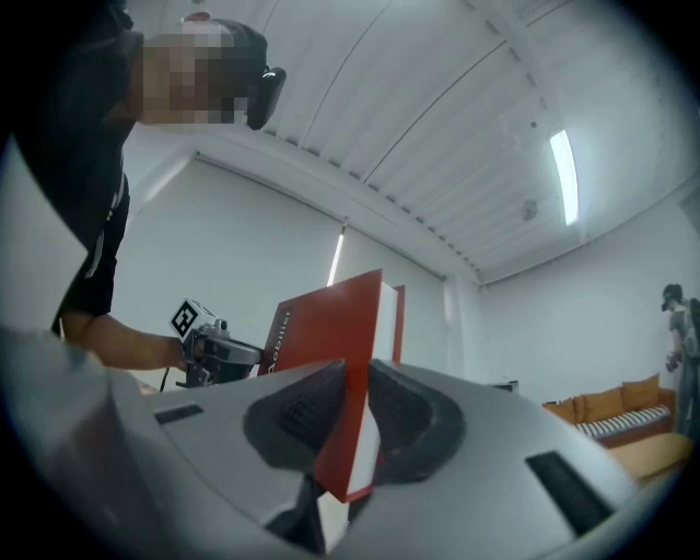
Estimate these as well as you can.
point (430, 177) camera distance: 1.44 metres
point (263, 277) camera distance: 1.10 metres
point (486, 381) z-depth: 1.91 metres
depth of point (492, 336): 2.25 metres
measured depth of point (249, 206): 1.21 metres
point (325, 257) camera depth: 1.44 metres
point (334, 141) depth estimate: 1.26 metres
